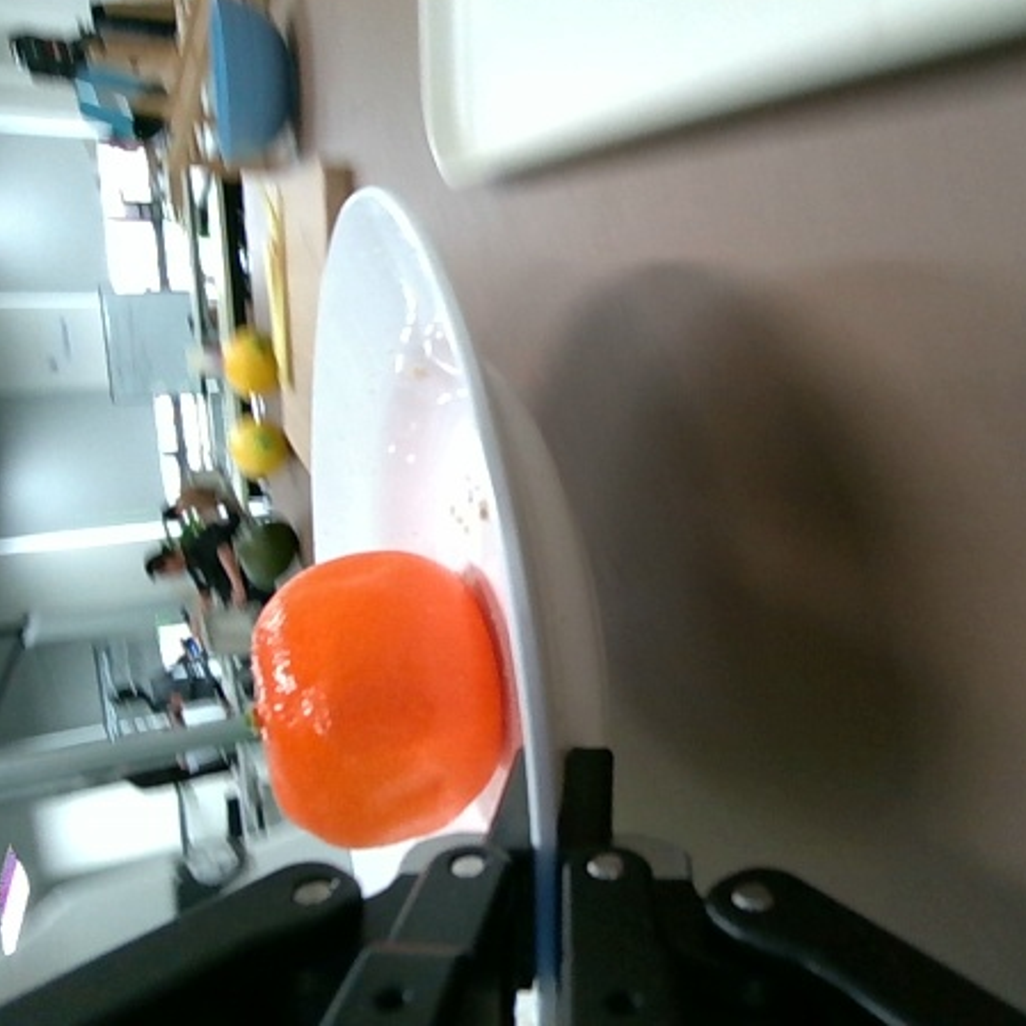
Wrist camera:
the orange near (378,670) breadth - 0.05 m
